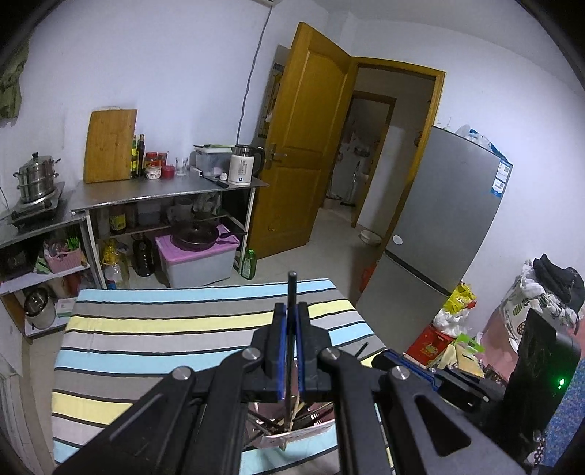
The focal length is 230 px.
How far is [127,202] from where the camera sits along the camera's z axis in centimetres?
83.7

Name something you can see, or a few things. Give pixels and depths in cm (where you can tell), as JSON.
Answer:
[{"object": "black chopstick", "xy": [291, 289]}, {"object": "striped table", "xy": [165, 329], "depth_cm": 40.4}, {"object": "pink utensil box", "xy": [293, 437]}, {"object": "steel counter", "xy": [165, 188], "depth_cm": 103.1}, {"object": "open wooden door", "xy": [304, 146], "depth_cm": 162.7}, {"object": "grey fridge", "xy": [446, 227], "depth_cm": 94.2}]

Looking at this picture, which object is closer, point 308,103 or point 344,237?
point 308,103

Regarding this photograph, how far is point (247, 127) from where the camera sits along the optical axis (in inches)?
61.63

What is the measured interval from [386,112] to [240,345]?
340.5cm

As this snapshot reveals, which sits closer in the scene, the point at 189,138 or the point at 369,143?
the point at 189,138

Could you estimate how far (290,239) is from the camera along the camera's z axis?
214.9 cm

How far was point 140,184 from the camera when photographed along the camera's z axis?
3.313 feet

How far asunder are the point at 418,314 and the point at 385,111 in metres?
2.843

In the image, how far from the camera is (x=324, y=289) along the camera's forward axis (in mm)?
671

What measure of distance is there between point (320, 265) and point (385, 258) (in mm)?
953

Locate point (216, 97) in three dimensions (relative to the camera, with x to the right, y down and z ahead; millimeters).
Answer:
(-509, -1079, 1249)

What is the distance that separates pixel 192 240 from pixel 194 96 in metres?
0.977

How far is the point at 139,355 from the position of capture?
0.324 m

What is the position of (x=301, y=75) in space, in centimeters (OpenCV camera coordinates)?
(8.2, -121.4, 120.9)

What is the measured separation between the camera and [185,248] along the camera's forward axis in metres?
1.279

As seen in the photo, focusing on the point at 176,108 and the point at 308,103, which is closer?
the point at 176,108

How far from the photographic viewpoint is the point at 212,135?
1.404 m
